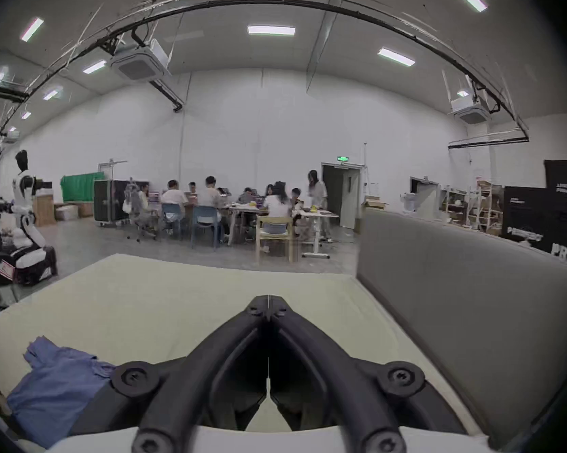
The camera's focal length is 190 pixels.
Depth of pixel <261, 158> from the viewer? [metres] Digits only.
5.828

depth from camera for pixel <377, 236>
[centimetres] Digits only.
109.3

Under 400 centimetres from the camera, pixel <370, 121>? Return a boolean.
false

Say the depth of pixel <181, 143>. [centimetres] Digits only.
548.6

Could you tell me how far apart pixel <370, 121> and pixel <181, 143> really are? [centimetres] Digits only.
669.2

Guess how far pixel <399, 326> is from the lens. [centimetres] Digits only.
74.9

